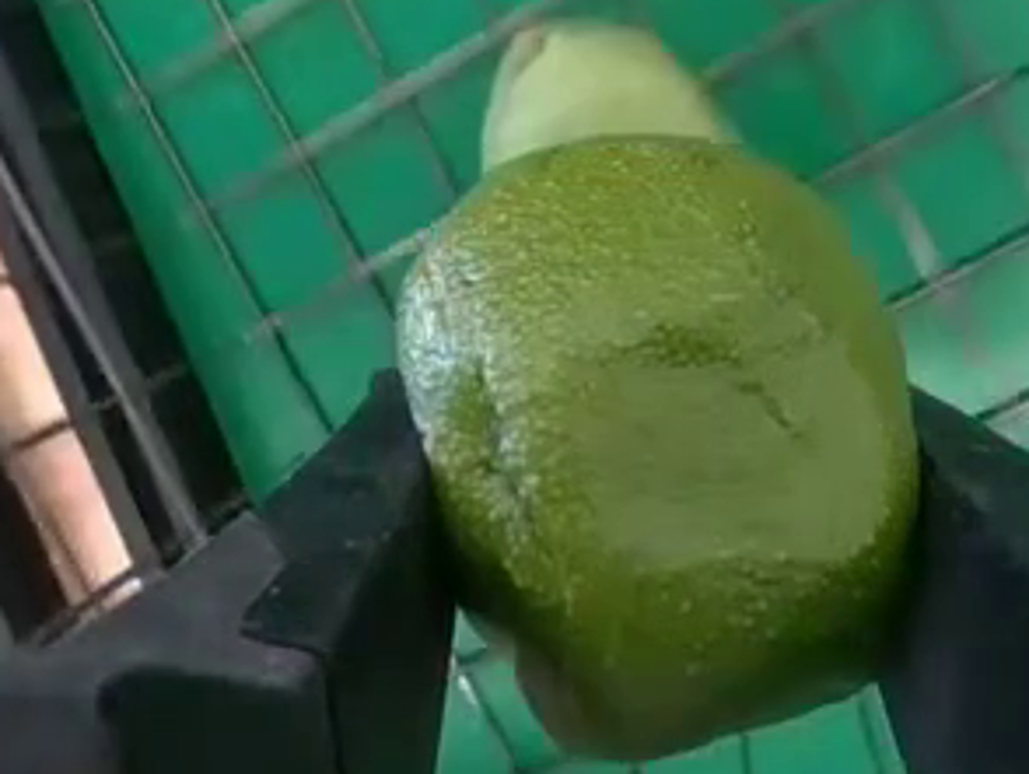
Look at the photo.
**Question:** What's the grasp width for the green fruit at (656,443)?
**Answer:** I'd say 3.6 centimeters.

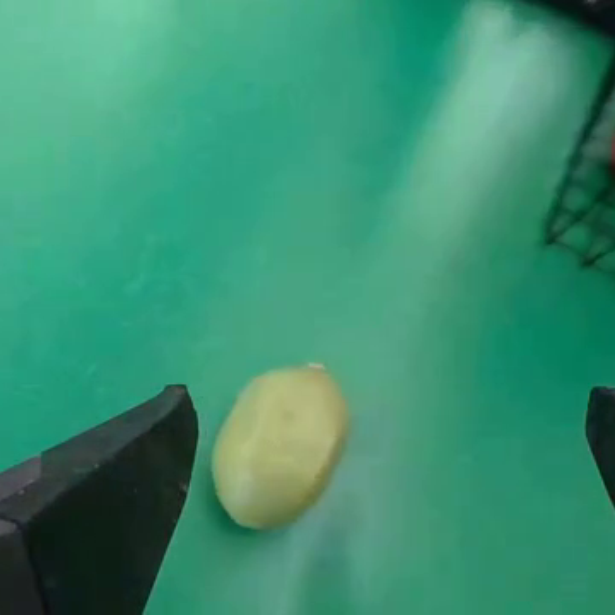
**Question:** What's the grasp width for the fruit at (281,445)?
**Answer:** I'd say 4.0 centimeters.

